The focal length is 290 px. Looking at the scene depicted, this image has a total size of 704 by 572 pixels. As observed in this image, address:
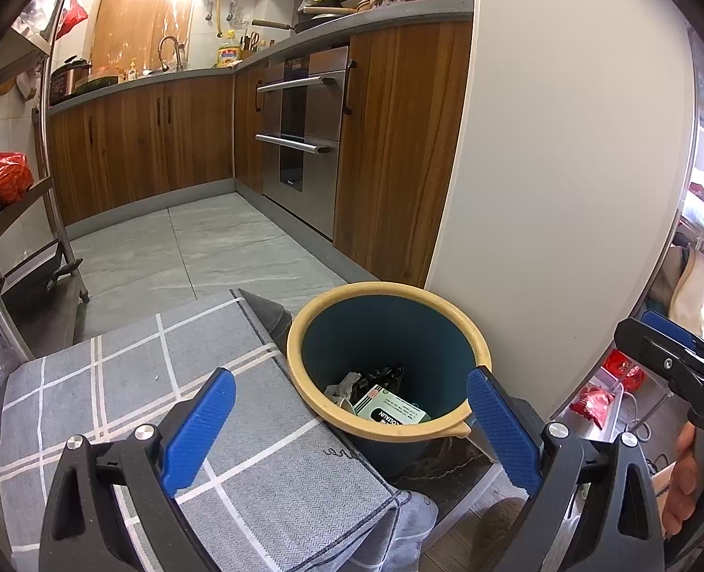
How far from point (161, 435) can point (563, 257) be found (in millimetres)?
392

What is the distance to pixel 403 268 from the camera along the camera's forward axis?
2.239 feet

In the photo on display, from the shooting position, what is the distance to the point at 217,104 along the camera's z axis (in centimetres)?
125.2

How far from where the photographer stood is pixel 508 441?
0.225ft

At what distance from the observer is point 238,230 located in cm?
118.8

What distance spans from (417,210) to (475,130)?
274mm

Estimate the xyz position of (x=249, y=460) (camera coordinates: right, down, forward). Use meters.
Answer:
(-0.102, 0.172, 0.236)

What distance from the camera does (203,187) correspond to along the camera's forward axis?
4.844 ft

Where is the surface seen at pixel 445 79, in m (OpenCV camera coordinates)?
(0.175, -0.388, 0.420)

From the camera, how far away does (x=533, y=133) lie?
262mm

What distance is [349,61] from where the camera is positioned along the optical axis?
22.61 inches

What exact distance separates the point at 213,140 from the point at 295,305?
122.7 cm

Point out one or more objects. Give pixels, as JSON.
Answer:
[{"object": "sink", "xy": [180, 57]}]

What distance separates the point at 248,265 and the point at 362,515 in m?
0.891

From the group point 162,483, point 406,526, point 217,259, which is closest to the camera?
point 162,483

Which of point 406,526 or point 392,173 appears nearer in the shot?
point 406,526

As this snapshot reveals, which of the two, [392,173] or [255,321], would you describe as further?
[392,173]

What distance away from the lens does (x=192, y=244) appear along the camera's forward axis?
1.061 meters
